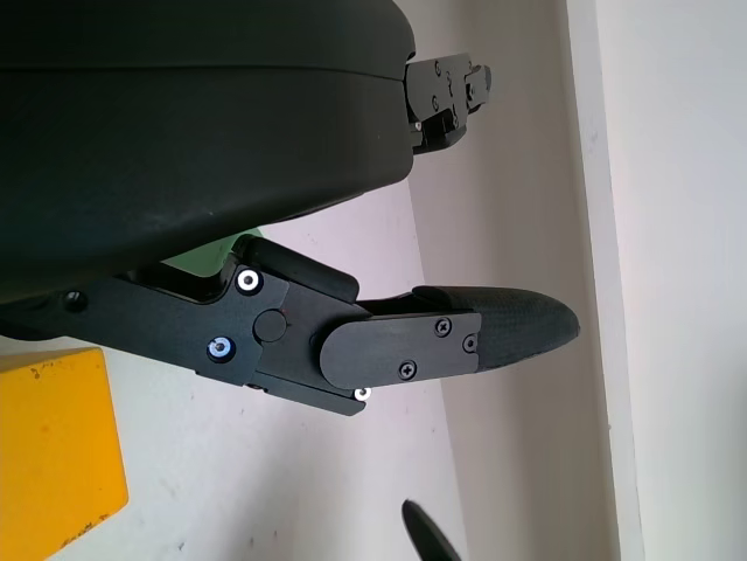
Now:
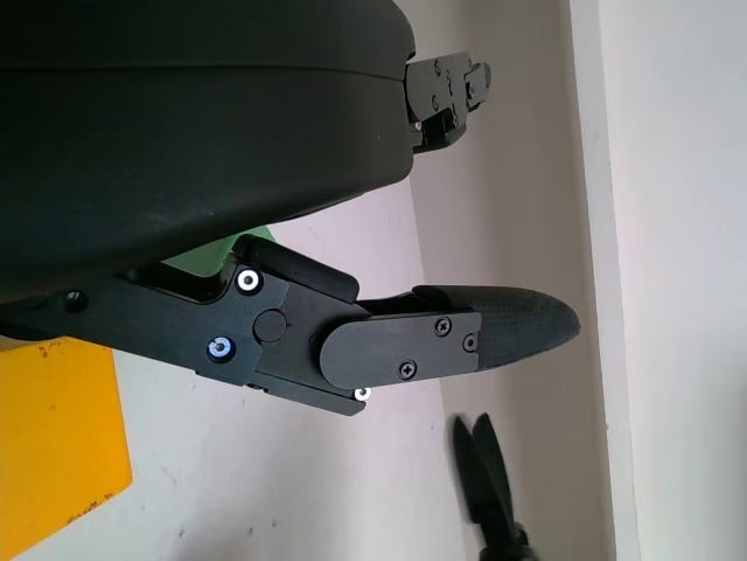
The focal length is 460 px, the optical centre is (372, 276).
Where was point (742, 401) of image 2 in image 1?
[745, 401]
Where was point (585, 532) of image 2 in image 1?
[588, 534]
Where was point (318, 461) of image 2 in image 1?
[318, 467]
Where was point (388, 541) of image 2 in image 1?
[390, 546]
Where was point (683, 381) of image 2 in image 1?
[685, 382]
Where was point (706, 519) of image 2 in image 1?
[710, 520]
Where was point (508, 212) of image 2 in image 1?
[507, 213]
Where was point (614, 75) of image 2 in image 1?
[612, 75]
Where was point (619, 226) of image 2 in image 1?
[618, 227]
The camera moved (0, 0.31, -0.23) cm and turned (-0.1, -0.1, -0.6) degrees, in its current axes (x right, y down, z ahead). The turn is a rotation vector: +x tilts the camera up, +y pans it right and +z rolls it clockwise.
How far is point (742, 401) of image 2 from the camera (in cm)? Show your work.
Same point in image 1: (745, 401)
Lens distortion: small
With the camera's turn undone = (745, 401) rotated by (0.1, 0.1, 0.6) degrees = (745, 404)
Disparity in x = 745 - 742 = 3 px, too small to triangulate
Estimated depth ≈ 42.8 cm
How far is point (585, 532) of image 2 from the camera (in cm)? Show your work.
Same point in image 1: (588, 534)
Lens distortion: small
With the camera's turn undone = (588, 534) rotated by (0.1, 0.1, 0.6) degrees = (586, 535)
Disparity in y = 535 - 532 = 3 px, too small to triangulate
Estimated depth ≈ 51.9 cm
